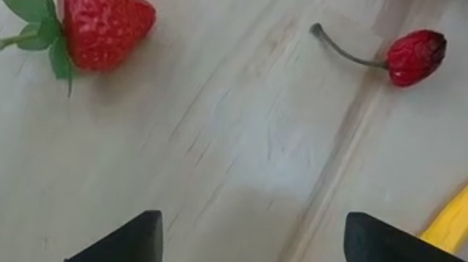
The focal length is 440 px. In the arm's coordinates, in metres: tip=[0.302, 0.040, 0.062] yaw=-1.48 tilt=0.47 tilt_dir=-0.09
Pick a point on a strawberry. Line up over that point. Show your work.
Strawberry: pixel (109, 17)
Where the gripper would land: (228, 221)
Error right in the image ≈ -0.041 m
Error up in the image ≈ 0.067 m
Image right, in the arm's axes = (cos(yaw), sin(yaw)) = (cos(-1.48), sin(-1.48)) = (0.091, -0.996)
Image up, in the arm's axes = (-sin(yaw), cos(yaw)) = (0.996, 0.091)
Move = error right · image right + error up · image up = -0.041 · (0.091, -0.996) + 0.067 · (0.996, 0.091) = (0.063, 0.047) m
New position = tip + move = (0.302, 0.040) + (0.063, 0.047) = (0.365, 0.087) m
Length of the move = √(0.063² + 0.047²) = 0.079 m
Already lined up (within 0.02 m)? 0.079 ≥ 0.02, so no
